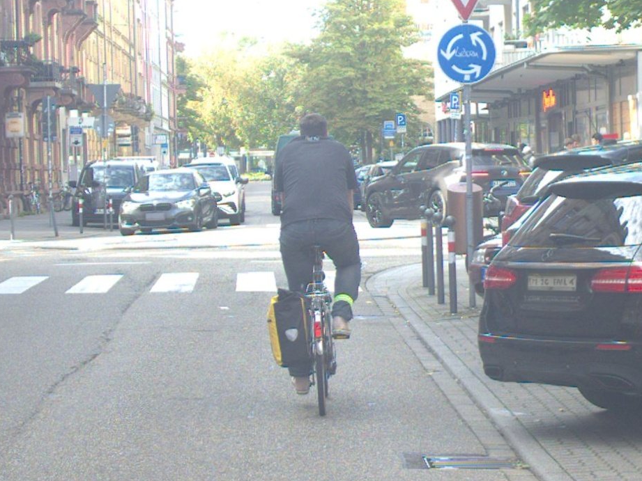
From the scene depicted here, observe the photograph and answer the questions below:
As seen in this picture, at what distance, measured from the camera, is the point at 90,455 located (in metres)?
12.6

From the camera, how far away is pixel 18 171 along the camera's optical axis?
2811 inches

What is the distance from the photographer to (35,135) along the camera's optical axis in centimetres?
7775

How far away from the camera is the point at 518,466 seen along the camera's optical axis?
40.1ft

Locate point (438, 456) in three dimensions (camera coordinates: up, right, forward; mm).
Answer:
(-1128, 617, 12558)

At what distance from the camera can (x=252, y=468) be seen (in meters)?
12.1

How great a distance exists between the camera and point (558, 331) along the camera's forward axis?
42.1 feet

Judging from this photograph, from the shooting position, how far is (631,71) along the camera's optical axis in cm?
5588

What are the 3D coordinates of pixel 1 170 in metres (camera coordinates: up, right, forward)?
(1.93, -8.91, 66.64)

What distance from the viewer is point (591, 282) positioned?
1273cm

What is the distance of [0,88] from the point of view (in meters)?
68.6

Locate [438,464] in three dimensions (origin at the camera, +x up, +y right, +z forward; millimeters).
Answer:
(-1159, 615, 12450)
